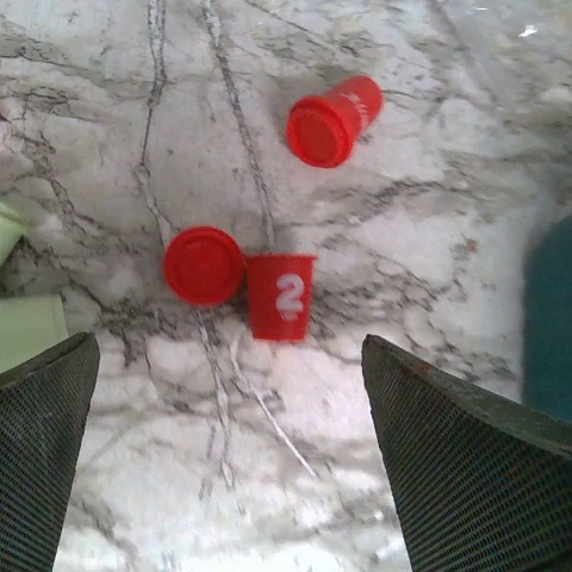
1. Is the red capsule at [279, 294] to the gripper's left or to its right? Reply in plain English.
Hmm, right.
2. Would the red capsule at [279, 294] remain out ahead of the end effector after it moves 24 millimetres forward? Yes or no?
Yes.
